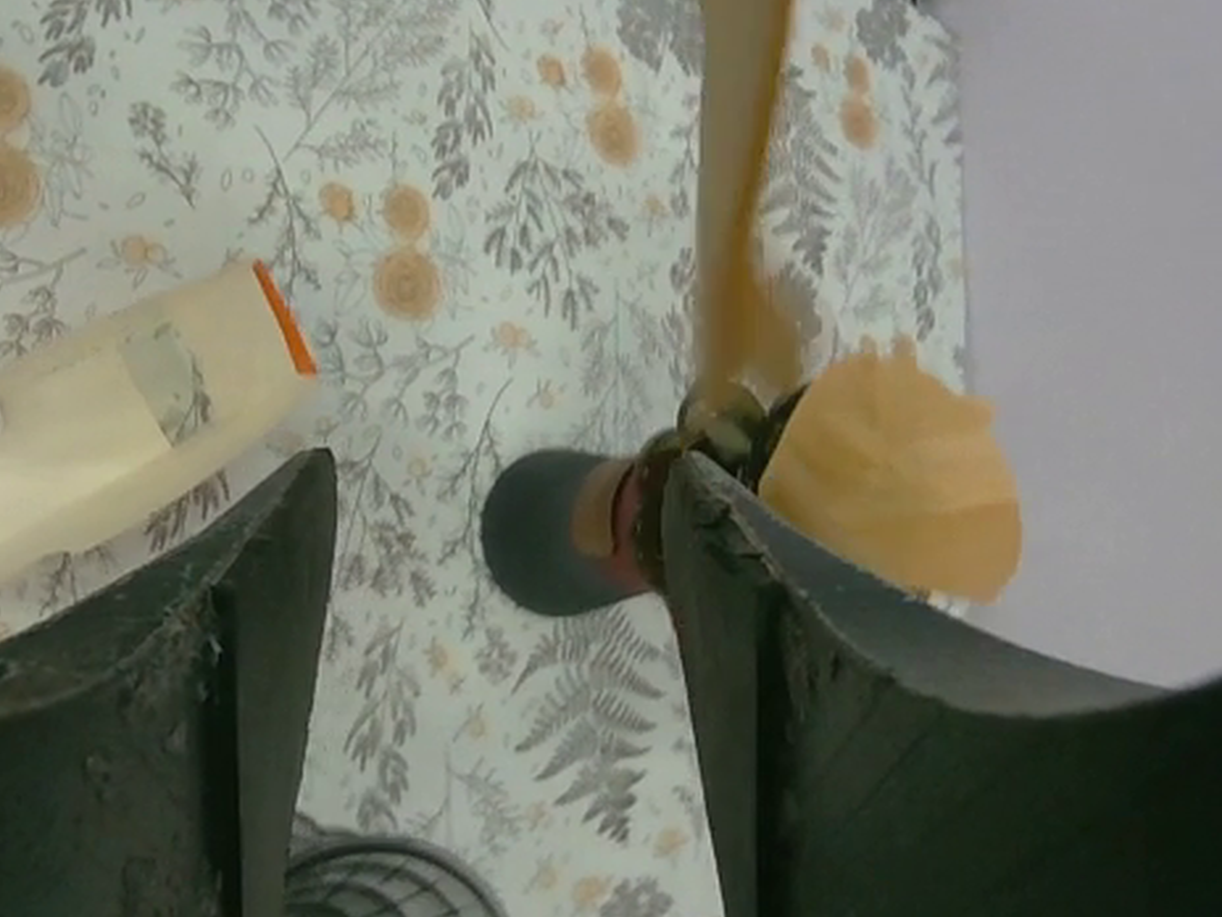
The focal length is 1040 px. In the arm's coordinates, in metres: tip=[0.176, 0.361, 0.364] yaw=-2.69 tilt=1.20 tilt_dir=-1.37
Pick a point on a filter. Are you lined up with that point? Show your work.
Filter: at (377, 913)
Spot straight below the gripper: (62, 570)
Error right in the image ≈ 0.065 m
Error up in the image ≈ -0.104 m
Image right, in the arm's axes = (cos(yaw), sin(yaw)) = (cos(-2.69), sin(-2.69)) = (-0.900, -0.436)
Image up, in the arm's axes = (-sin(yaw), cos(yaw)) = (0.436, -0.900)
Move = error right × image right + error up × image up = 0.065 × (-0.900, -0.436) + (-0.104) × (0.436, -0.900) = (-0.104, 0.065) m
New position = tip + move = (0.176, 0.361) + (-0.104, 0.065) = (0.072, 0.426) m
Distance to move = √((-0.104)² + 0.065²) = 0.123 m
Lined up (within 0.02 m)? 0.123 ≥ 0.02, so no
